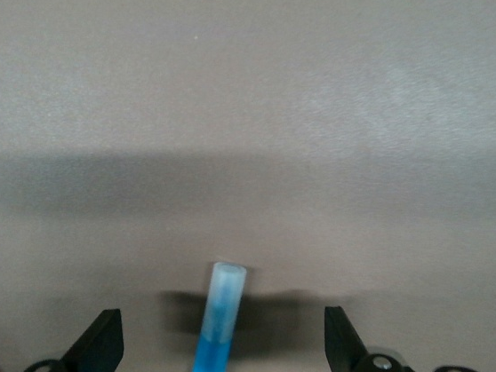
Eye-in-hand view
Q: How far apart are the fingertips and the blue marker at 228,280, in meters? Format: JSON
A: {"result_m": 0.018}
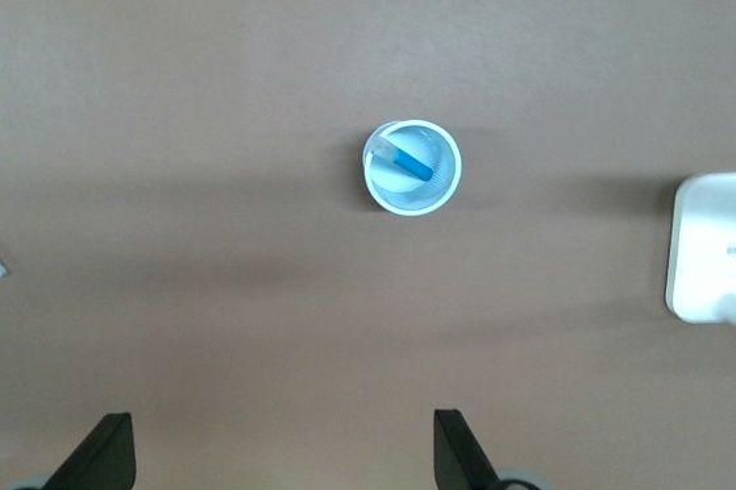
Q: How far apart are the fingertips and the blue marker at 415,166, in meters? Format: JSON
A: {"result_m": 0.433}
